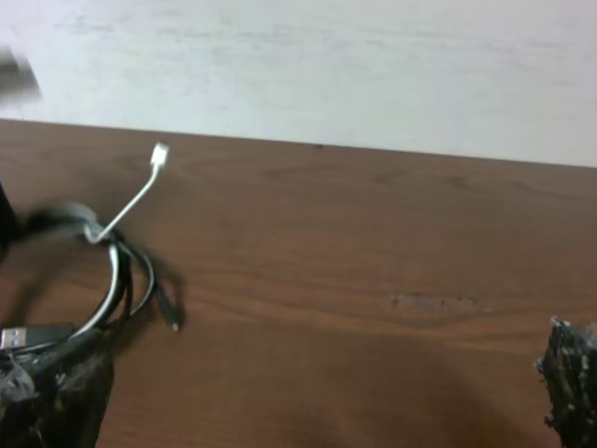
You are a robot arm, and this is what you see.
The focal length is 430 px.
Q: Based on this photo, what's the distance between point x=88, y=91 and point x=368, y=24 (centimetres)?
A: 40.2 centimetres
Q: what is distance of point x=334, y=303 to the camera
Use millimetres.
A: 344 millimetres
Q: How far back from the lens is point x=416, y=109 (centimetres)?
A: 55.7 centimetres
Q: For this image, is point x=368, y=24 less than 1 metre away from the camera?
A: yes
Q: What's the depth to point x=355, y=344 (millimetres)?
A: 308 millimetres
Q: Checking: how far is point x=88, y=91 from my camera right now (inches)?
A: 24.5 inches
